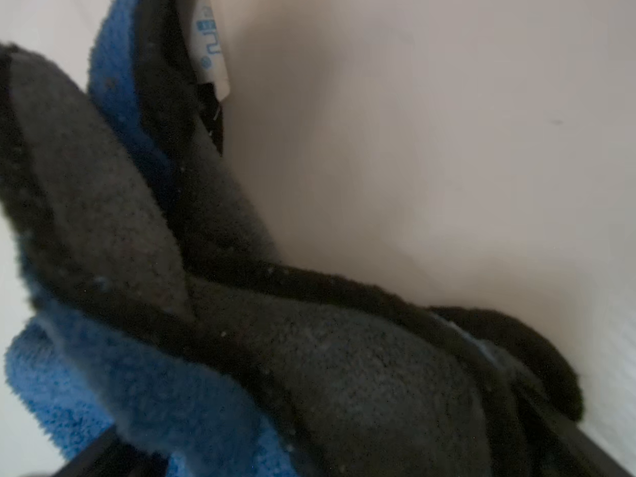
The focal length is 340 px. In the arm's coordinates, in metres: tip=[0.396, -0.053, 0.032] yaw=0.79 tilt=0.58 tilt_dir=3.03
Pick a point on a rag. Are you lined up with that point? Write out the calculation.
Rag: pixel (170, 406)
Where the gripper would land: (370, 366)
Offset right in the picture ~ -0.012 m
Offset up in the picture ~ 0.021 m (measured in the arm's xy plane; from this camera angle, the point appears below the landing spot)
Picture right, in the arm's axes = (cos(yaw), sin(yaw)) = (cos(0.79), sin(0.79)) = (0.704, 0.710)
Picture up, in the arm's axes = (-sin(yaw), cos(yaw)) = (-0.710, 0.704)
Move = offset right * picture right + offset up * picture up = -0.012 * (0.704, 0.710) + 0.021 * (-0.710, 0.704) = (-0.023, 0.006) m
New position = tip + move = (0.396, -0.053) + (-0.023, 0.006) = (0.373, -0.047) m
Distance to move = sqrt((-0.023)**2 + 0.006**2) = 0.024 m
Lined up (within 0.02 m)? 0.024 >= 0.02, so no
